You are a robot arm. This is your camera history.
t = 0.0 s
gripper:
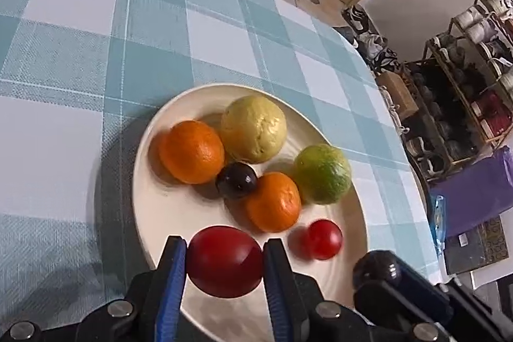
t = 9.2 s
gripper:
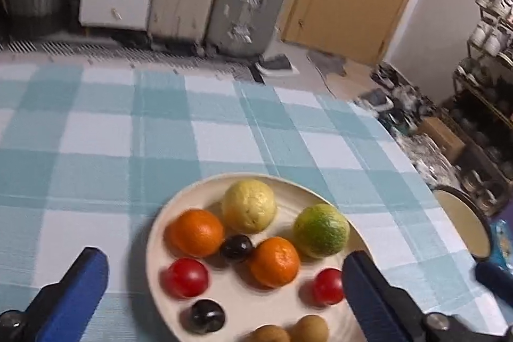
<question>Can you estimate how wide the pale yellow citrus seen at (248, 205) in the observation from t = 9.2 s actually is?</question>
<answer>The pale yellow citrus seen at (248, 205) in the observation from t = 9.2 s: about 2.0 in.</answer>
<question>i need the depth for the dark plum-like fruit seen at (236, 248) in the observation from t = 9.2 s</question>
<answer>Maybe 10.5 in.</answer>
